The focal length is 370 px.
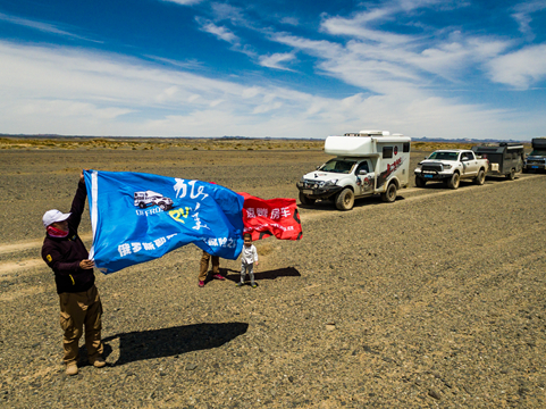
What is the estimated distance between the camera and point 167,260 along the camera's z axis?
9391 millimetres

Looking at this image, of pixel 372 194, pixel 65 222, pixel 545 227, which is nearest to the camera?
pixel 65 222

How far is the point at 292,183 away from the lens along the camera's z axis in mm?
25649

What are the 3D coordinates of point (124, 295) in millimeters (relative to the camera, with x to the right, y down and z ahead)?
(-2907, 1784, 7213)

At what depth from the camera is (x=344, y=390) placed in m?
4.61

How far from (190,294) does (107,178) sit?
10.2 ft

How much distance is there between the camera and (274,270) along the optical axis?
28.9 ft

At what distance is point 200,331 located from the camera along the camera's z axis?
236 inches

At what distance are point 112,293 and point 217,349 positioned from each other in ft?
9.83

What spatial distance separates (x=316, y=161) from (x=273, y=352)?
44.5m

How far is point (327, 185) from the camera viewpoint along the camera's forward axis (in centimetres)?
1562

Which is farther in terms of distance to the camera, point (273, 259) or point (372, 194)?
point (372, 194)

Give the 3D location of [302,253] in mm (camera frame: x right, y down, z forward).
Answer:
(789, 1332, 10047)

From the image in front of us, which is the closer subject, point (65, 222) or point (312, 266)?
point (65, 222)

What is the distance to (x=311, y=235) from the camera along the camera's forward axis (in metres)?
11.9

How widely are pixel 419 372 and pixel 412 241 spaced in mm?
6716

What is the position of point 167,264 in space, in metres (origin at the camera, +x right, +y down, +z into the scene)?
(-2.61, 1.47, 9.14)

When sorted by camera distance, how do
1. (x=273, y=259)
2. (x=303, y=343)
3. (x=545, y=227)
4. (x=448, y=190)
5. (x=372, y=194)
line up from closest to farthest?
(x=303, y=343) < (x=273, y=259) < (x=545, y=227) < (x=372, y=194) < (x=448, y=190)

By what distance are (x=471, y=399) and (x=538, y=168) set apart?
36.8m

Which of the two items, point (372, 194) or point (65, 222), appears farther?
point (372, 194)

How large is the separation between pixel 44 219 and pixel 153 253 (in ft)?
4.55

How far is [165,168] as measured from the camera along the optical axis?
3486cm

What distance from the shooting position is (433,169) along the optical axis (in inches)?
929
